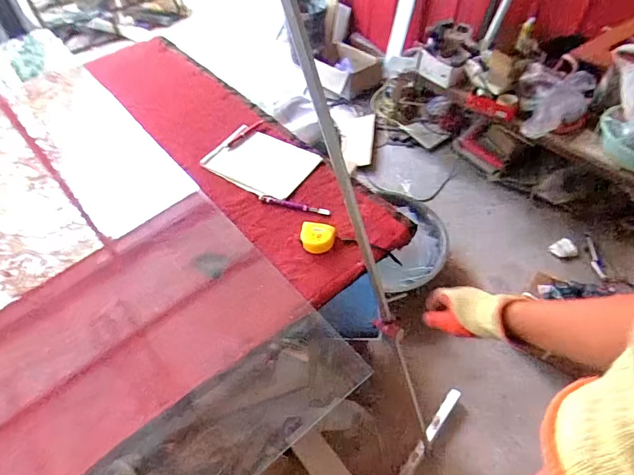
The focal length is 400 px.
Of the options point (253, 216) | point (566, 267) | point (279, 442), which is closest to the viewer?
point (253, 216)

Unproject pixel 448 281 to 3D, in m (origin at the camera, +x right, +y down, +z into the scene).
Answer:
(0.618, 0.205, 1.898)

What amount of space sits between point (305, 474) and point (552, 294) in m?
1.15

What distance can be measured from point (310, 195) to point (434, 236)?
44.06 inches

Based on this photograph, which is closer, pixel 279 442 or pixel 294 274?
pixel 294 274

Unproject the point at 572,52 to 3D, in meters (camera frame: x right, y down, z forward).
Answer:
(1.390, -1.006, 2.198)

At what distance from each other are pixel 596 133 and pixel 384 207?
62.25 inches

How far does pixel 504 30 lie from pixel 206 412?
2.62 meters

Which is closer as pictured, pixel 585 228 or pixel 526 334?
pixel 526 334

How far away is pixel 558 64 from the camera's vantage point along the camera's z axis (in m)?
2.21

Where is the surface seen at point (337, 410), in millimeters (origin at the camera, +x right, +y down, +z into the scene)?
(76, 633, 1477)

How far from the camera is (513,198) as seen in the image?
233.4 centimetres

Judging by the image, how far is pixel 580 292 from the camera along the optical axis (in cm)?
159.3

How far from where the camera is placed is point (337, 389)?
1461 millimetres

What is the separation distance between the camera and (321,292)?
807mm

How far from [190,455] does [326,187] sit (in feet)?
3.14

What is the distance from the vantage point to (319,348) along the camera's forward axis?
1.42m

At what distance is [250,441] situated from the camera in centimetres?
134.2

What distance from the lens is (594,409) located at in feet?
0.56

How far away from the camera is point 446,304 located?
77.7 centimetres

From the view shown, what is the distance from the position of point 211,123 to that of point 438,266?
115.5 cm

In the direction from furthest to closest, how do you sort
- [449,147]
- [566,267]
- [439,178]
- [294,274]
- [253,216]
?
[449,147] > [439,178] > [566,267] > [253,216] > [294,274]

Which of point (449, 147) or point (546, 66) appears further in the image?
point (449, 147)
